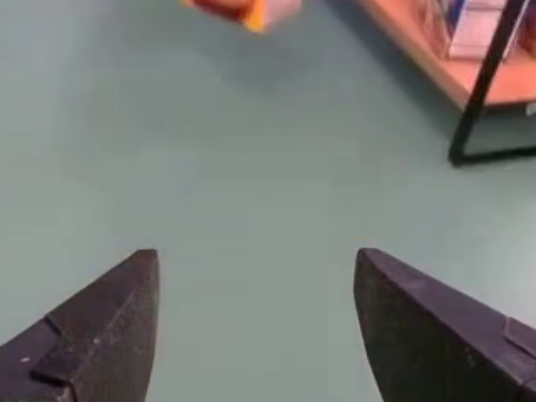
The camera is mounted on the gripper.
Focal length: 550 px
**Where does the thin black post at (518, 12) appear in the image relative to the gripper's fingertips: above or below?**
The thin black post at (518, 12) appears above the gripper's fingertips in the image.

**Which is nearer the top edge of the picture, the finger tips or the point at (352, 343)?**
The finger tips are closer to the top edge than the point at (352, 343).

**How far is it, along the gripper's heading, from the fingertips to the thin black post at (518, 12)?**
Estimated 181 mm.

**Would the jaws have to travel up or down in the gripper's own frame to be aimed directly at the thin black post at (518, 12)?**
The gripper should go up.

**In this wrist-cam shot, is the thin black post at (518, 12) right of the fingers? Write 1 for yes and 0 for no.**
1

